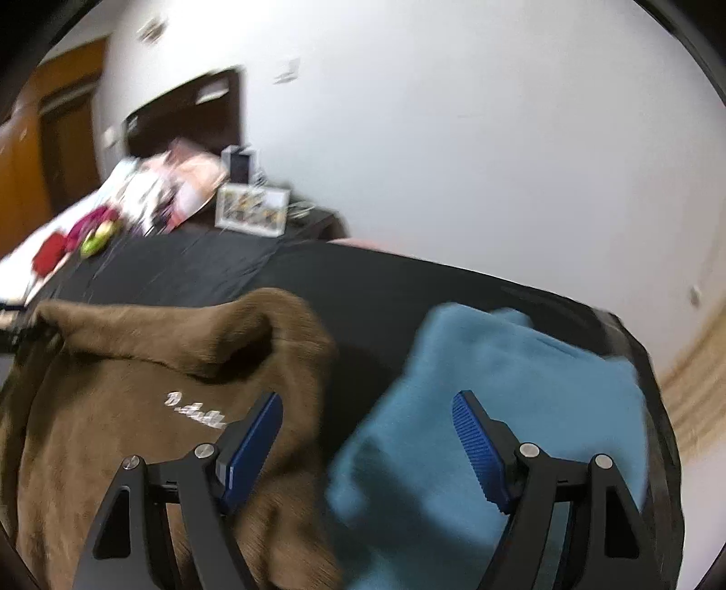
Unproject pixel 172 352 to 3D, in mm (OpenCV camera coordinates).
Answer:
(-173, 28, 204)

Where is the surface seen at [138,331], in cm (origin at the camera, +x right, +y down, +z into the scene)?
(-23.2, 1.1, 21.5)

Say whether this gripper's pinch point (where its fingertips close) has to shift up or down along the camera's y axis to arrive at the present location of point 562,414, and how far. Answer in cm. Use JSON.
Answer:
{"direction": "down", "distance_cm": 3.4}

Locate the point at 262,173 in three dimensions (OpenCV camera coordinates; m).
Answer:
(-0.435, -0.614, 0.988)

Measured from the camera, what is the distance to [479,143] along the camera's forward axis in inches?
23.85

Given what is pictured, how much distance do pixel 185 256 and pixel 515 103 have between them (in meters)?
0.82

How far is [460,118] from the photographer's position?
1.918 feet

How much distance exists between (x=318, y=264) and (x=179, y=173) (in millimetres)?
1174

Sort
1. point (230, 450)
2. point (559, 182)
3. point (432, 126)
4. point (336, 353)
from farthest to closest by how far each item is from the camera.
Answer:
point (432, 126) > point (559, 182) > point (336, 353) > point (230, 450)

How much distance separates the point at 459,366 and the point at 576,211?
72.2cm

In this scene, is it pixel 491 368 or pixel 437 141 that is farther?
pixel 437 141

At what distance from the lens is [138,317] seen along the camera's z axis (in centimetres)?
21.9

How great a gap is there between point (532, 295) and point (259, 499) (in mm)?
402

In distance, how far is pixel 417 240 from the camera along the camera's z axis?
88.1 cm

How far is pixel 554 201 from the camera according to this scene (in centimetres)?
59.3

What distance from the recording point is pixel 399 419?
16.7 centimetres

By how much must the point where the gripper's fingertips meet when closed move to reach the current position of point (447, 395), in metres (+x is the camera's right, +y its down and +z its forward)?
(0.053, 0.014, 0.049)

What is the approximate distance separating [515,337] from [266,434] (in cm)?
20.5

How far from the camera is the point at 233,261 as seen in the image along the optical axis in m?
0.36

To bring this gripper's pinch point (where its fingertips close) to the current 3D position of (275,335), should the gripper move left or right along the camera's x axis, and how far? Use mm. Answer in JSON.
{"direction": "left", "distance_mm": 65}

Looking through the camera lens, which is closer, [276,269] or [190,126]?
[276,269]

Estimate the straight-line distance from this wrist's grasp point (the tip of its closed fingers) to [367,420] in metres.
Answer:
0.09

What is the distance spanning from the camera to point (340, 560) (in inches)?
4.73

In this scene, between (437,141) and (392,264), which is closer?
(392,264)

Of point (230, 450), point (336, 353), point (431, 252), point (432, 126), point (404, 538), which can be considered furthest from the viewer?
point (431, 252)

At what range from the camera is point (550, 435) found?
15.5cm

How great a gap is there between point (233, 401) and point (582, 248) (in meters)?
0.89
